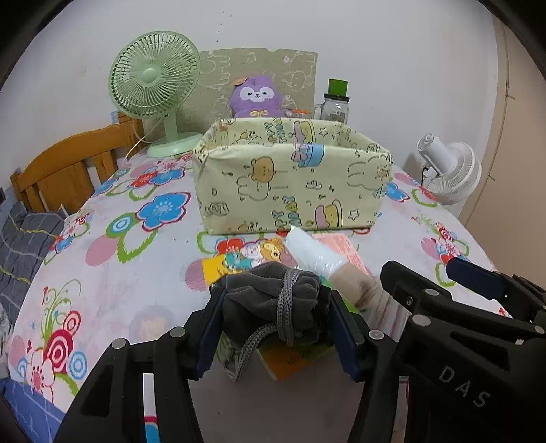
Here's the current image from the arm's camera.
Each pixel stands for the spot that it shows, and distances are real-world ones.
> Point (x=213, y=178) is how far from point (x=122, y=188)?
Approximately 29.1 cm.
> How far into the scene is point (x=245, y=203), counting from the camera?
It's 19.5 cm away.
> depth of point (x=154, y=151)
That's 44.4 cm.
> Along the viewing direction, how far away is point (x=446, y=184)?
Point (x=446, y=184) sits about 56.0 cm away.
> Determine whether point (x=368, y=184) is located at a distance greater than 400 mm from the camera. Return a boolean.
false
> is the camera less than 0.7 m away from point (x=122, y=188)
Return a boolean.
true
